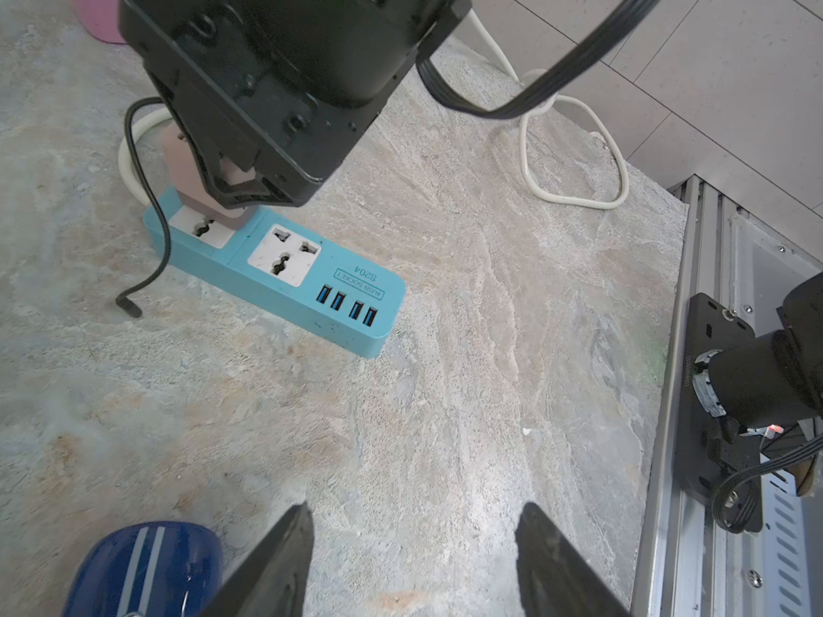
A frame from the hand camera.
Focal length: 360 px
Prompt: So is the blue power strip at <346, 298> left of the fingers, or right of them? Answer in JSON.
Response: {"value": "left"}

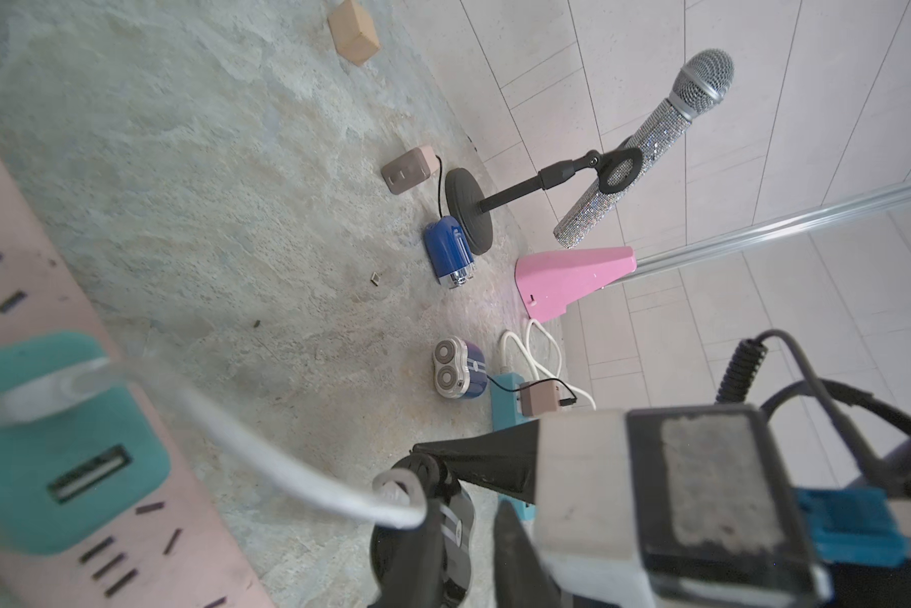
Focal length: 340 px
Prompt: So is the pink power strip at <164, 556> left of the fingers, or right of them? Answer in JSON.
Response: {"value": "left"}

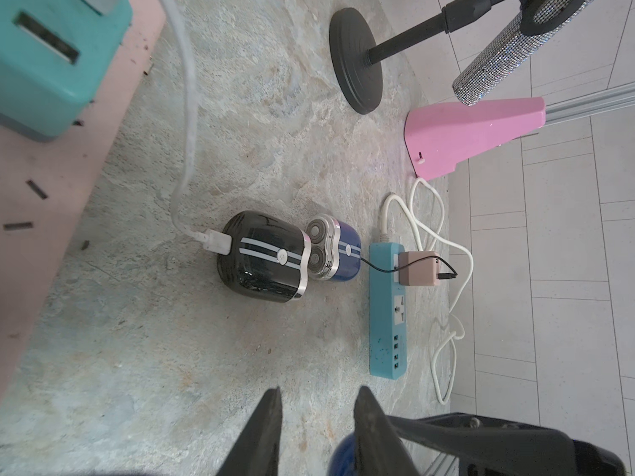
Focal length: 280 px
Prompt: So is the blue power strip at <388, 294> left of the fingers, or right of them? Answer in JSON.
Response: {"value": "right"}

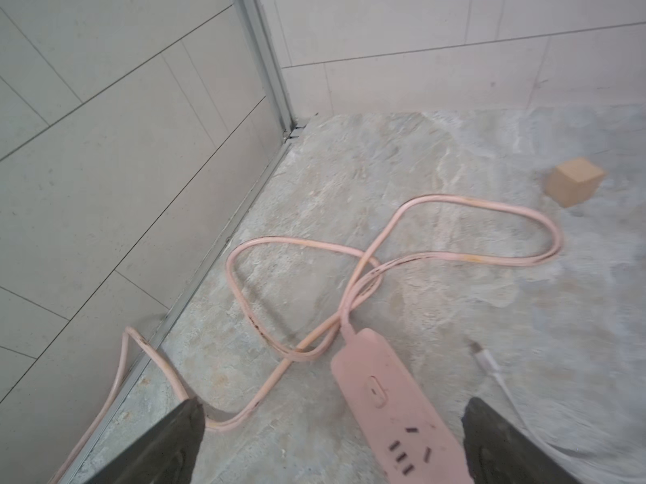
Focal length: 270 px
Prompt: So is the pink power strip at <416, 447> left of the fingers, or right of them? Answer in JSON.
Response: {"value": "right"}

